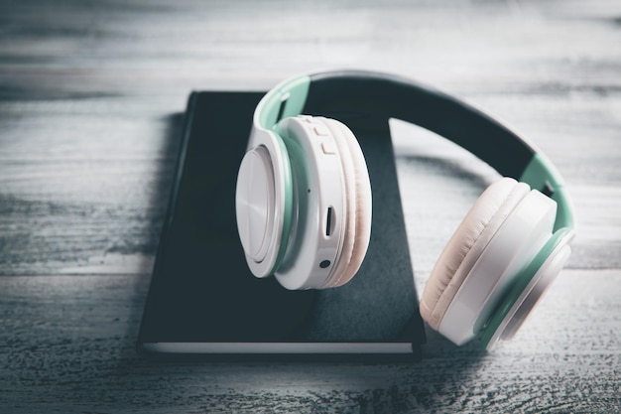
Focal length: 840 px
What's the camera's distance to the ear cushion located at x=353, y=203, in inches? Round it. 14
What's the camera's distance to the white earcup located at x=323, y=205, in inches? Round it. 14
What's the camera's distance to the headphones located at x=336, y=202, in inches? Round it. 14
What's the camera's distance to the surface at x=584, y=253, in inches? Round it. 18
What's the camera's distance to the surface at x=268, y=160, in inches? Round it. 15
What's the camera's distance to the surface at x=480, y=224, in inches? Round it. 14
